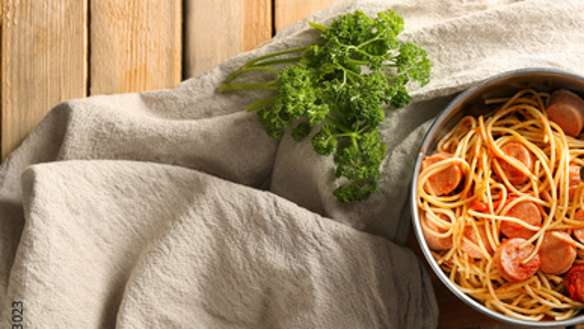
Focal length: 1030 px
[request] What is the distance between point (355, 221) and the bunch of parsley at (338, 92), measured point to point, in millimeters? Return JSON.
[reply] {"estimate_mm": 109}
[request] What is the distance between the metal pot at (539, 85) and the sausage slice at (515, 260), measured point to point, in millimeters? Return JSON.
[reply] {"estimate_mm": 134}
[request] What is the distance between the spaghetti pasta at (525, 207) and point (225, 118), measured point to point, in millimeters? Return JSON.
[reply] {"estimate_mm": 248}
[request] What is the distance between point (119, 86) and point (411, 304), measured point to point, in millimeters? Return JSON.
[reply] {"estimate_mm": 306}
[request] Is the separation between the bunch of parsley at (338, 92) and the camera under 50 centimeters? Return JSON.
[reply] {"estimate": false}
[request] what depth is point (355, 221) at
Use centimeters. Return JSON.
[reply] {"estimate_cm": 80.1}
